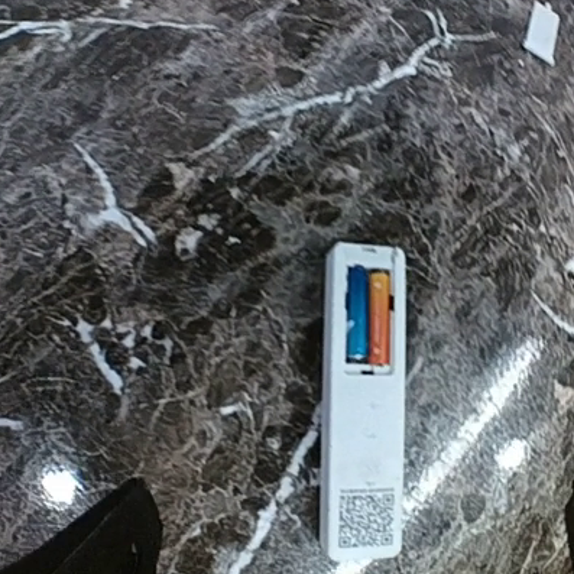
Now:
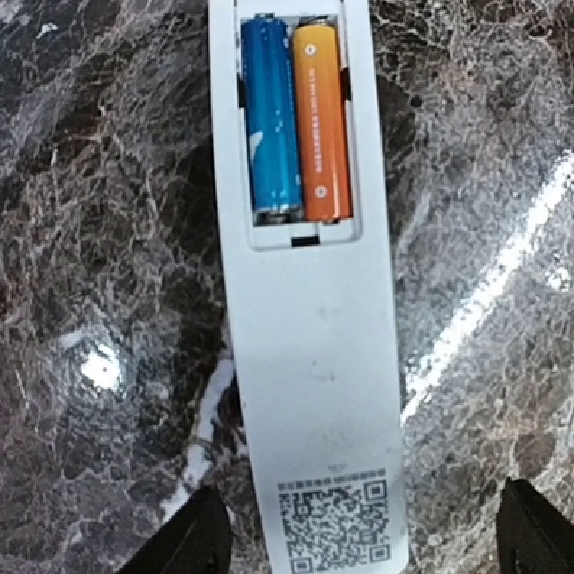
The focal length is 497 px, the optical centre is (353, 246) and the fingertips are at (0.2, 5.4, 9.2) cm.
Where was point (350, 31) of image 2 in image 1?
[396, 278]
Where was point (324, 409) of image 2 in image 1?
[368, 452]
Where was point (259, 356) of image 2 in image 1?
[340, 422]
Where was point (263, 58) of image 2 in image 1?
[356, 286]
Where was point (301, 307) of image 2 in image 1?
[362, 401]
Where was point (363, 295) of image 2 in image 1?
[391, 399]
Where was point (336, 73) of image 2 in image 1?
[387, 297]
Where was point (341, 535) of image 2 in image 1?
[368, 524]
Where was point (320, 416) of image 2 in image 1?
[365, 455]
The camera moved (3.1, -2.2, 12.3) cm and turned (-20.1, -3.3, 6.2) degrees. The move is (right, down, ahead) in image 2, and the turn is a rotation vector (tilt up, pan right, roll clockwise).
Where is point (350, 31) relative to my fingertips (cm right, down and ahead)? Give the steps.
In image 1: (396, 278)
Lens distortion: significant, but it mostly cancels in the depth
With the camera's turn undone = (396, 278) rotated by (20.1, 3.3, -6.2) degrees = (421, 93)
Parallax in x = 421 - 350 = 71 px
Pixels from centre = 421 - 353 = 68 px
Depth = (focal length · move right - pixels from centre · move ahead) / parallax = (497 · 3.1 - 68 · 12.3) / 71 = (1540.7 - 836.4) / 71 = 704.3 / 71 = 9.9 cm
Right of the camera ≈ -0.1 cm
Down from the camera ≈ -4.6 cm
From the fingertips = (right, down, depth) - fingertips = (-0.1, -4.6, 9.9) - (0.2, 5.4, 9.2) = (-0.3, -10.0, 0.7) cm
Between the fingers? no
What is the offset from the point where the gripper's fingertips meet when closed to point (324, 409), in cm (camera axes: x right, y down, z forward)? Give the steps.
In image 1: (368, 452)
Lens distortion: too large to triangulate
Estimated depth ≈ 10.3 cm
Right of the camera = (x - centre x) · depth / focal length = (324 - 353) · 10.3 / 497 = -0.6 cm
Down from the camera = (y - centre y) · depth / focal length = (409 - 246) · 10.3 / 497 = 3.4 cm
From the fingertips = (right, down, depth) - fingertips = (-0.6, 3.4, 10.3) - (0.2, 5.4, 9.2) = (-0.8, -2.0, 1.1) cm
Between the fingers? no
